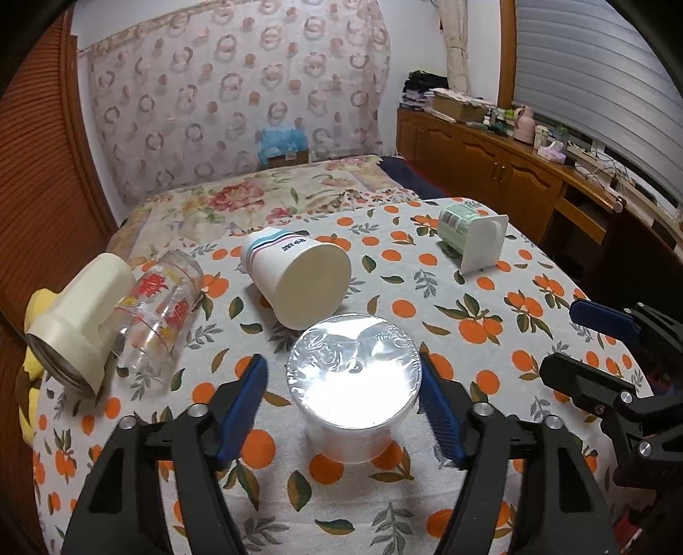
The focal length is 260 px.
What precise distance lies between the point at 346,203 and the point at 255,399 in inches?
32.96

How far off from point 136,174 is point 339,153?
5.466 ft

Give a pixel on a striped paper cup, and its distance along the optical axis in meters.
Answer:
(299, 278), 0.178 meters

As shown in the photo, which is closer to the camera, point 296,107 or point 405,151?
point 296,107

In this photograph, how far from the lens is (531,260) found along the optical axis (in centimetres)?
27.4

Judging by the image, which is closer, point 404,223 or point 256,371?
point 256,371

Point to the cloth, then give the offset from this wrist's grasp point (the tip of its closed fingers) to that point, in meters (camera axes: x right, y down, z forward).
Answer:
(427,320), offset (0.074, -0.009, 0.084)

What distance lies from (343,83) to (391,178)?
1.13m

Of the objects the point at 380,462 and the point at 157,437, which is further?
the point at 380,462

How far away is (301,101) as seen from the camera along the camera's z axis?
1591mm

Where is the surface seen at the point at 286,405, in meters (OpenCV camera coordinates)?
(-0.037, 0.079, 0.165)

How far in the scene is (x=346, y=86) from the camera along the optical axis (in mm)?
1567

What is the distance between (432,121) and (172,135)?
74.86 inches

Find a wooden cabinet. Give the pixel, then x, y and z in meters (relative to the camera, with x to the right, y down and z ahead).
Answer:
[491, 158], at (0.847, -0.740, 1.162)

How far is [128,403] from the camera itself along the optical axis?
0.500 feet

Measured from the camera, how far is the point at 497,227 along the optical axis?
0.775ft

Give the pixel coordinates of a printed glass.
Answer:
[162, 308]

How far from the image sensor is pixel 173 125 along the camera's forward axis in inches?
52.76

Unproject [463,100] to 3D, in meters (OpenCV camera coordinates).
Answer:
(0.787, -1.220, 1.222)

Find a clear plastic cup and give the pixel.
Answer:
[354, 384]

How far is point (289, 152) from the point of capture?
168.9cm

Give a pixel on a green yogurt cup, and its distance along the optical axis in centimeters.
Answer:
(474, 235), 23.2 centimeters

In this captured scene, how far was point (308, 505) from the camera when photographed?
11.6 centimetres
